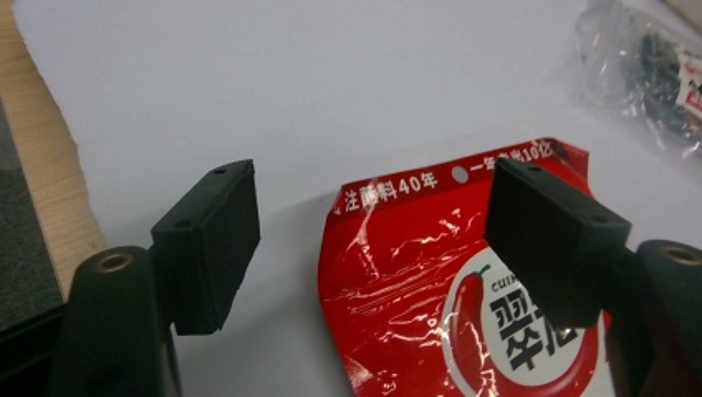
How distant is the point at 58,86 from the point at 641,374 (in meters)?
0.199

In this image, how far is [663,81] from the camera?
26.0 cm

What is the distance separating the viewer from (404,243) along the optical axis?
5.32 inches

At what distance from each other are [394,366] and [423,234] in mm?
49

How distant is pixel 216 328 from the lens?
0.251 feet

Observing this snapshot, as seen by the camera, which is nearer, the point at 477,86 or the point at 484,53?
the point at 477,86

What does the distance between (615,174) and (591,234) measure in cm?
18.6

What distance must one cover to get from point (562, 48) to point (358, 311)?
27.5cm

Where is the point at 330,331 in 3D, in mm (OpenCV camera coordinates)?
(-7, 46, 125)

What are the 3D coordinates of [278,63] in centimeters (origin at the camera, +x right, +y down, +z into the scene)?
(-3.6, -6.9, 18.2)

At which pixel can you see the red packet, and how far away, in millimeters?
(462, 280), 139 millimeters

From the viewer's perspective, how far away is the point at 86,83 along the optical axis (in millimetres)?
145

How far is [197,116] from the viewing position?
152 mm

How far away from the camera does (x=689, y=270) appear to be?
0.064m

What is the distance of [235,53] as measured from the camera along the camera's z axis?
0.176 m

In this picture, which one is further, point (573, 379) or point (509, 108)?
point (509, 108)

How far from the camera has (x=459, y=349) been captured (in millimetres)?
127

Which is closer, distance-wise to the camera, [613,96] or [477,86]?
[477,86]
